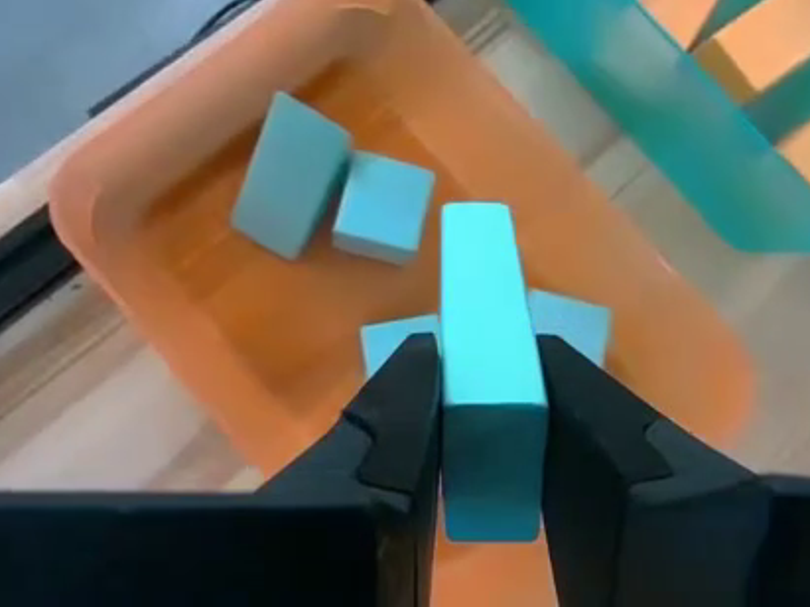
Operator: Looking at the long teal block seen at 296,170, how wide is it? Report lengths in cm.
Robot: I'd estimate 3 cm.
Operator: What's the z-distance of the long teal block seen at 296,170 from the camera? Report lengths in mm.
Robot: Roughly 220 mm from the viewpoint.
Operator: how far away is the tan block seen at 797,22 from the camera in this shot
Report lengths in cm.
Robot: About 25 cm from the camera.
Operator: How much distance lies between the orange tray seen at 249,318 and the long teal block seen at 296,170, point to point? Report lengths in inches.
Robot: 2 in or so.
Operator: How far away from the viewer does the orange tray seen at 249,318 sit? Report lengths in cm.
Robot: Its depth is about 24 cm.
